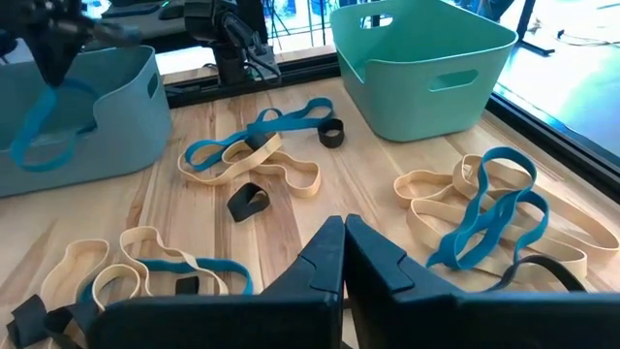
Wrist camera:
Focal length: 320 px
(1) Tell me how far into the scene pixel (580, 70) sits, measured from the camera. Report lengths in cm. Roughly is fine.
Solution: 233 cm
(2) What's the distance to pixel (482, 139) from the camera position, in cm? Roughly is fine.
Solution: 41 cm
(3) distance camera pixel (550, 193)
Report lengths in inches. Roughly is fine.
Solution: 12 in
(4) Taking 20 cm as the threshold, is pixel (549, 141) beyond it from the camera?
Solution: yep
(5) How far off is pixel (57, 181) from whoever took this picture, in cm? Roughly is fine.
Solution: 41 cm
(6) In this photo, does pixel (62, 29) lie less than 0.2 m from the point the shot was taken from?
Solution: nope
